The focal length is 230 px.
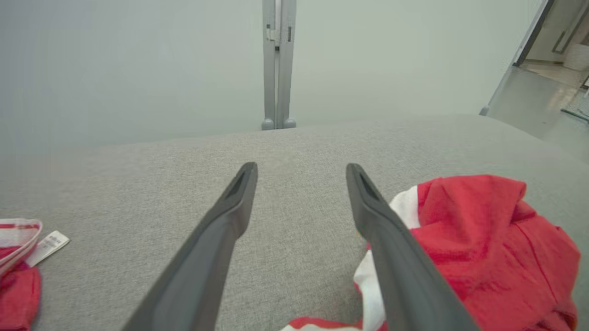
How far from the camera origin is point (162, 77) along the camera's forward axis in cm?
54.5

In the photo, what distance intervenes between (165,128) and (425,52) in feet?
2.716

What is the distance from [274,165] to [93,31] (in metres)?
0.511

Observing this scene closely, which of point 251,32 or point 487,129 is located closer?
point 487,129

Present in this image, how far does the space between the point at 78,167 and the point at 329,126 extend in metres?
0.392

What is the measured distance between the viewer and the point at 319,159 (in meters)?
0.323

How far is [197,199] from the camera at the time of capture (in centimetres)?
24.7

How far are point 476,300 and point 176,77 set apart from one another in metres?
0.656

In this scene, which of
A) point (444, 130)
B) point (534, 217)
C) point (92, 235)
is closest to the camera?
point (534, 217)

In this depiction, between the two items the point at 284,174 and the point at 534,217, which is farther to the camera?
the point at 284,174

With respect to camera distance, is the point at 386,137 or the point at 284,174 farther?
the point at 386,137

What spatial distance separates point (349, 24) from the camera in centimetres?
59.5

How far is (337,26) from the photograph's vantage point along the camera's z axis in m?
0.590

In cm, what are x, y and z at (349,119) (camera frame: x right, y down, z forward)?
(19.2, -13.5, 77.8)

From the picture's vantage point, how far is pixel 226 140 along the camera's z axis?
36.1 cm

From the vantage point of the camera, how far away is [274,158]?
0.319 m

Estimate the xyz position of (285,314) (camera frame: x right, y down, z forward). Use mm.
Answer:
(-6, 117, 165)

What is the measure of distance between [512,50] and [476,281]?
1.102m

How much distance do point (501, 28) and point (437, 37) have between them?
28.5cm

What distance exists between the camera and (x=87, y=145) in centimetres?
57.9

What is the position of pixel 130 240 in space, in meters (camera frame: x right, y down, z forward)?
(-0.151, 0.076, 0.202)

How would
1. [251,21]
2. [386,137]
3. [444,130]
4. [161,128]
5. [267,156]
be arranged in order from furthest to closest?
[161,128] > [251,21] > [444,130] > [386,137] > [267,156]

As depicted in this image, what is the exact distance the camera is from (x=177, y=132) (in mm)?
635
